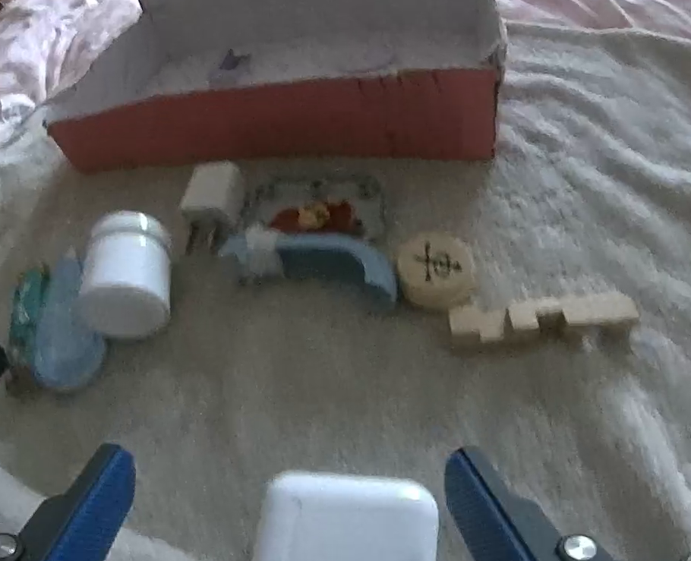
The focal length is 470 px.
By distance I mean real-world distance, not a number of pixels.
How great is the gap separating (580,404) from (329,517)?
0.096 metres

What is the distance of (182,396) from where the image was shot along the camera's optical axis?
0.570 ft

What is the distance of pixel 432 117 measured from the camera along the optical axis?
0.689ft

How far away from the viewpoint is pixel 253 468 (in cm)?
15.3

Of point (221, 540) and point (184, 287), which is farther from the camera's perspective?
point (184, 287)

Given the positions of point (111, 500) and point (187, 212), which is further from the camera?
point (187, 212)

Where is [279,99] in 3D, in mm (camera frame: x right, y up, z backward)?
(-30, 89, -214)

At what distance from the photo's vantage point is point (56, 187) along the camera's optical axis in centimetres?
28.7

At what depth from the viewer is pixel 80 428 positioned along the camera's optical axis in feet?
0.561

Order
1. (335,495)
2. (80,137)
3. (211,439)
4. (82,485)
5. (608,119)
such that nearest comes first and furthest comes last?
1. (82,485)
2. (335,495)
3. (211,439)
4. (608,119)
5. (80,137)

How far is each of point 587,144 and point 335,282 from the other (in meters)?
0.162

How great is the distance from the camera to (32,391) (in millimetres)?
186

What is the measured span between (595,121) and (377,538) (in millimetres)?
247

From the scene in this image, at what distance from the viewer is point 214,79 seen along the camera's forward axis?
0.322 meters

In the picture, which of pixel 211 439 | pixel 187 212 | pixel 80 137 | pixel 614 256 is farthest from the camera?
pixel 80 137

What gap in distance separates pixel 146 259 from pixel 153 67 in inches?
10.61

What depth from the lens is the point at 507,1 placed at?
1.143 ft

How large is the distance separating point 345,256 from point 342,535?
10.5cm

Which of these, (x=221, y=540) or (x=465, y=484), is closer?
(x=465, y=484)

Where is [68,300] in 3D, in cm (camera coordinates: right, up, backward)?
(-13.7, -0.7, -20.1)

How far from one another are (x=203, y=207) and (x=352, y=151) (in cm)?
8.3

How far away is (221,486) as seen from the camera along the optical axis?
15.0cm

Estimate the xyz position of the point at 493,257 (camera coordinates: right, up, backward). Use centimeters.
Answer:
(6.3, 1.0, -19.1)
